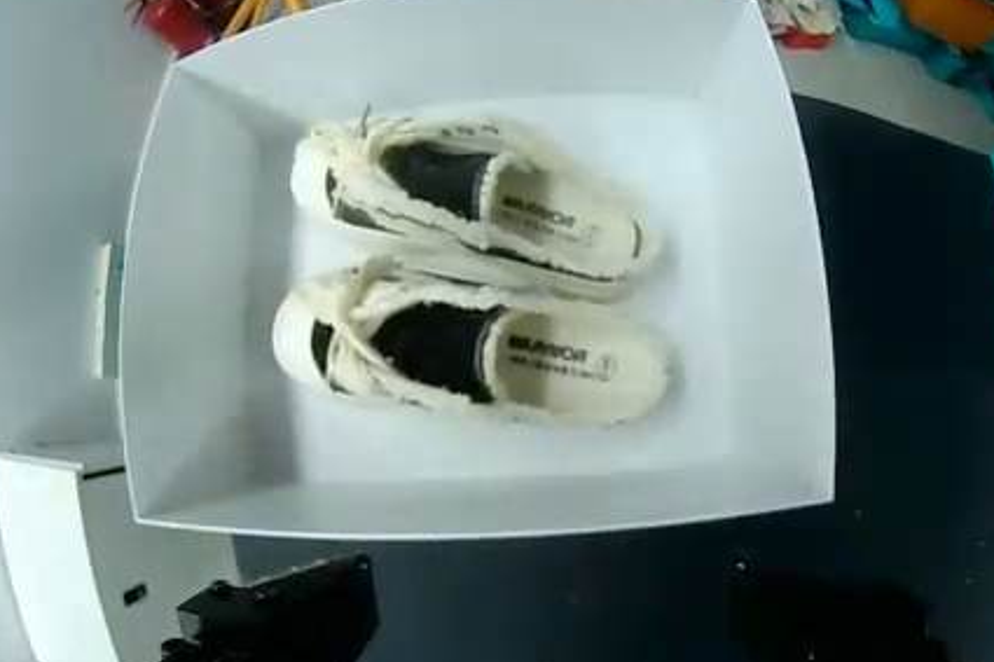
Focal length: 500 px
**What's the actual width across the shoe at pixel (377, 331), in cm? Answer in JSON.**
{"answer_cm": 6.2}

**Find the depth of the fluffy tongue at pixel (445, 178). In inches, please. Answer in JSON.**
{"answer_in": 10.4}

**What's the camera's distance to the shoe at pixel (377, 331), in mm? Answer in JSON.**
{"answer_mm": 274}

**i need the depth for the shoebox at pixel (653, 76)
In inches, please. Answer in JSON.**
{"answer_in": 11.9}

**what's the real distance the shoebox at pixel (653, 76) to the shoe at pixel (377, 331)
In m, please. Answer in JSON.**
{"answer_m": 0.265}

